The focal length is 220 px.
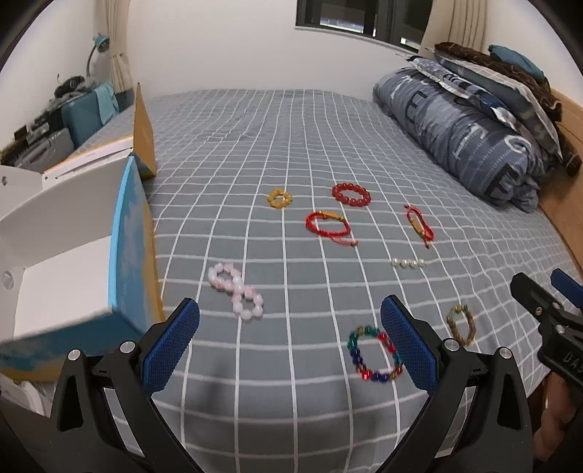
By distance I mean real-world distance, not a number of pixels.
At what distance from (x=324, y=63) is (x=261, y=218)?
105.9 cm

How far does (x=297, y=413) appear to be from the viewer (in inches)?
5.80

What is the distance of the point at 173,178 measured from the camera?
41.1cm

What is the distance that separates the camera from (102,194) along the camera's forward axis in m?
0.231

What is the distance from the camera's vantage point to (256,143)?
57.6 centimetres

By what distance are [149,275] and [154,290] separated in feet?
0.057

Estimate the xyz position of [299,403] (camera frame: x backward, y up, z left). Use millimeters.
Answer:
(-154, -141, -8)

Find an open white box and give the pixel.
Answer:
[65,262]

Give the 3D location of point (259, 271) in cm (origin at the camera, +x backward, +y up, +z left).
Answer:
(-26.2, -3.9, 3.6)

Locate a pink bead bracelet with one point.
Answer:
(236, 291)

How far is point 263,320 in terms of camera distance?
21.7 cm

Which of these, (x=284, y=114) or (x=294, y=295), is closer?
(x=294, y=295)

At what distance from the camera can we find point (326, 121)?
78.2 centimetres

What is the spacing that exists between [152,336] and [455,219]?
1.641 ft

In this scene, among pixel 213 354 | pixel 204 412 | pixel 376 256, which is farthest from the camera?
pixel 376 256

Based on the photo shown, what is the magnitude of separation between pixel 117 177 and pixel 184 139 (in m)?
0.450

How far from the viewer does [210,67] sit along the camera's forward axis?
2.853 ft

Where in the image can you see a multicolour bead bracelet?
[375, 355]

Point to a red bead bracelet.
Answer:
(351, 194)

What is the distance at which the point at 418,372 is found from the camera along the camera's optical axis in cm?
6.4

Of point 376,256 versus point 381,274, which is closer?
point 381,274
